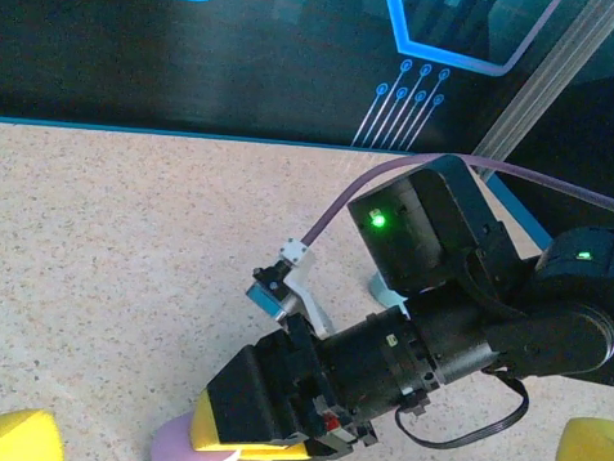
what is distance of the spot at (270,116) to the camera
Measure in cm. Digits only.
65.1
which one closer to camera, the spot at (449,298) or the spot at (586,353)?
spot at (586,353)
is the spot at (279,437) more distant from the lens than the spot at (52,179)
Answer yes or no.
No
So how far away from us is the spot at (563,304) in this picture in cm? Digits only.
23.1
Report the depth value at the spot at (103,377). Measure in cm. Digits only.
34.3
